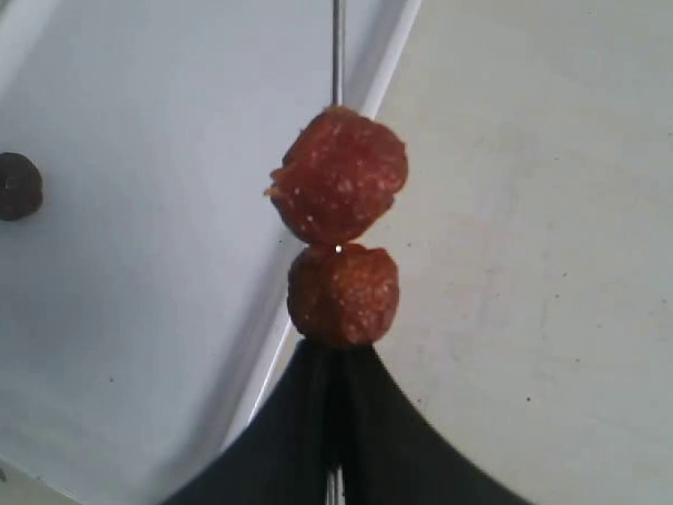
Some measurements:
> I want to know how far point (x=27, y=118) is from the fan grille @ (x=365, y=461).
I don't see a fan grille.
> I need to know which of point (x=303, y=163) and point (x=263, y=151) is farther from the camera.
point (x=263, y=151)
> quick q: point (x=231, y=367) under 87 millimetres from the cam? (Y/N)
N
